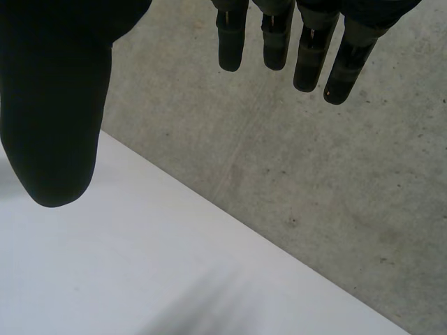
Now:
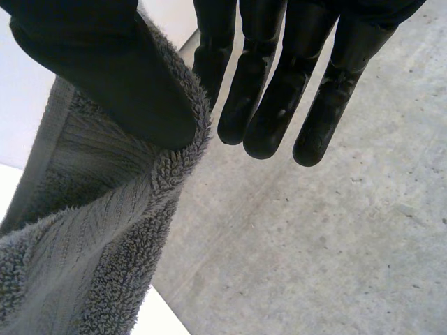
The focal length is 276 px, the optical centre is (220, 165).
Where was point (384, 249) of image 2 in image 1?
[437, 84]
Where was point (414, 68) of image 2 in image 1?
out of view
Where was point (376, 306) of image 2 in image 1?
[432, 145]
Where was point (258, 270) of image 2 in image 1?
[296, 145]
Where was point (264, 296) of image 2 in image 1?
[308, 168]
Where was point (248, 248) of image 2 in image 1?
[282, 126]
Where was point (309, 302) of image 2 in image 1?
[357, 161]
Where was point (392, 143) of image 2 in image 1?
out of view
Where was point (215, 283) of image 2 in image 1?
[254, 169]
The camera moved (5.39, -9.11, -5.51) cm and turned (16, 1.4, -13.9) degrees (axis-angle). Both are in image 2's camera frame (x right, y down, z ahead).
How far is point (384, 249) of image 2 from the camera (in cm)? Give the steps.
In image 1: (437, 84)
Lens distortion: small
With the camera's turn undone = (437, 84) rotated by (-16, -1.4, 13.9) degrees = (427, 214)
Shift in x = 427 − 384 = 43 px
Pixels from centre = 427 − 220 = 207 px
Depth = (focal length × move right − pixels from centre × move ahead) / shift = (276 × 5.39 − 207 × (-5.51)) / 43 = (1487.64 − (-1140.57)) / 43 = 2628.21 / 43 = 61.1 cm
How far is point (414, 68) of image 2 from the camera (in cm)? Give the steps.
In image 1: out of view, so can't triangulate
Estimated depth ≈ 69.8 cm
